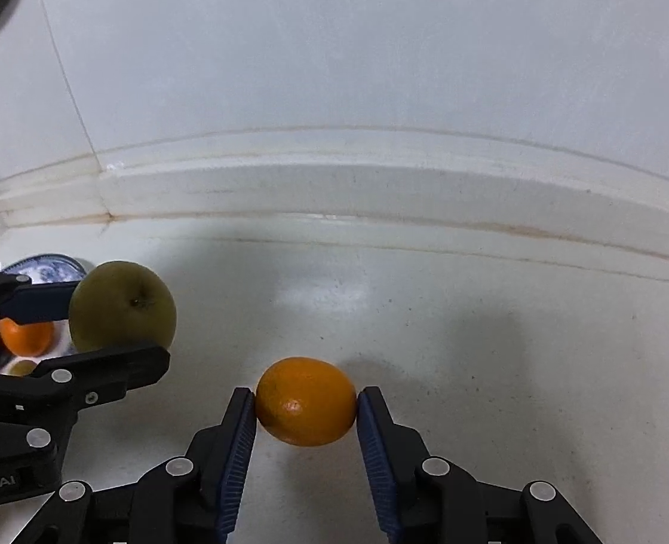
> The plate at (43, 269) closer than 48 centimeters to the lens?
Yes
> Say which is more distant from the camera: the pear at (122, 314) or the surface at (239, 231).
The surface at (239, 231)
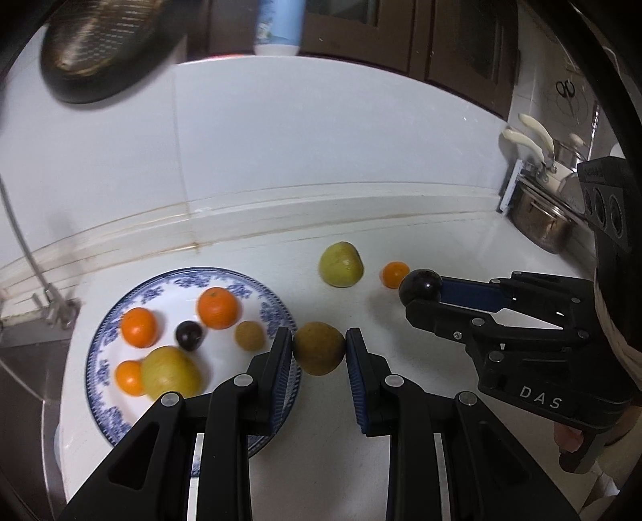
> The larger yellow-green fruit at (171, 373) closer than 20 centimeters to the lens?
Yes
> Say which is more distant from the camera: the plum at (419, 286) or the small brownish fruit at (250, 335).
The small brownish fruit
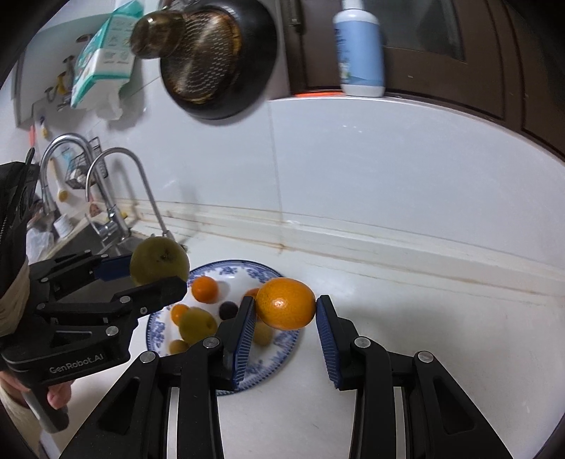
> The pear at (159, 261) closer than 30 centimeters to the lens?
Yes
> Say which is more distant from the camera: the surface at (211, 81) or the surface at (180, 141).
The surface at (180, 141)
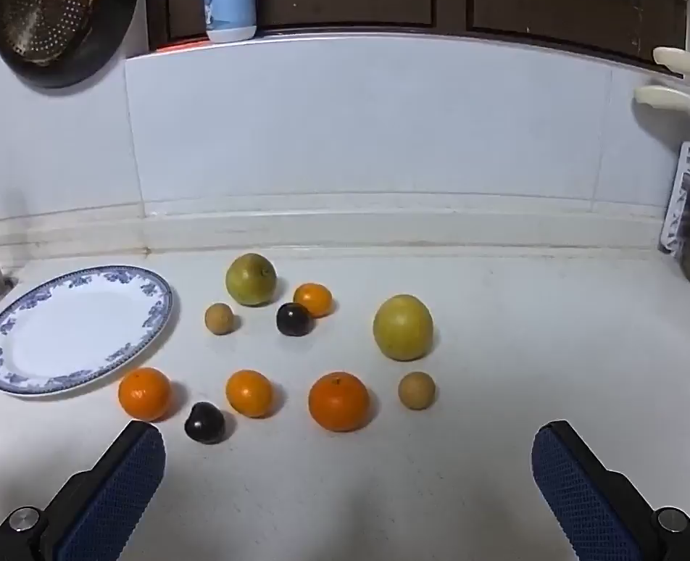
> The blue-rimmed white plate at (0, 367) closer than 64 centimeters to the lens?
Yes
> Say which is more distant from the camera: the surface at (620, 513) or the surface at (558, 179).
The surface at (558, 179)
